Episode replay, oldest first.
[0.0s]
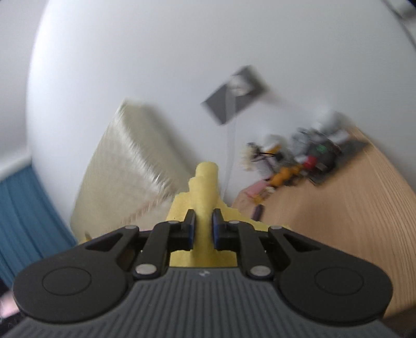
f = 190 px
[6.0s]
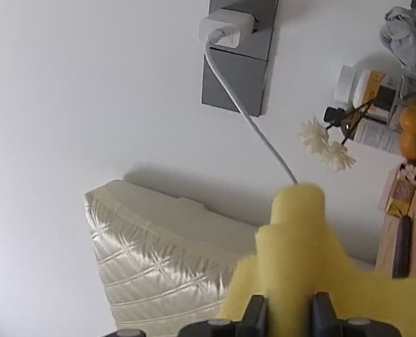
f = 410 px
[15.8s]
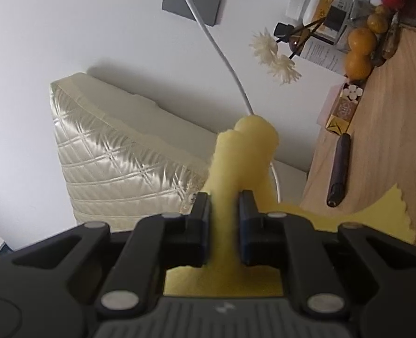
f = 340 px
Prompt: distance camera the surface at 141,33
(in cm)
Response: 50.3cm.

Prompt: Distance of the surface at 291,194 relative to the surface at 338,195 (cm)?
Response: 28.0cm.

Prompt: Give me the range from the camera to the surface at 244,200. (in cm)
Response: 11.8cm.

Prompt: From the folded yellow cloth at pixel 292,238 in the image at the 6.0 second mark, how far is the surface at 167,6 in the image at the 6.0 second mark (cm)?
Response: 42.6cm.

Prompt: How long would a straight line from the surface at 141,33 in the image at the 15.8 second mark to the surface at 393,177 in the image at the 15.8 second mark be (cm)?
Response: 44.7cm.

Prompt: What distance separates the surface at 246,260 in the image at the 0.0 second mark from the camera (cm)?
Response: 6.0cm.

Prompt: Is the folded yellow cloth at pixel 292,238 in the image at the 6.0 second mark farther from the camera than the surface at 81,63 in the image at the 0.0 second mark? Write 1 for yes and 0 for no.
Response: 0

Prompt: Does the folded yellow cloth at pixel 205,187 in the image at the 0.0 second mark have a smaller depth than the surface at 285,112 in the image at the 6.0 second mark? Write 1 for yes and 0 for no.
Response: 1

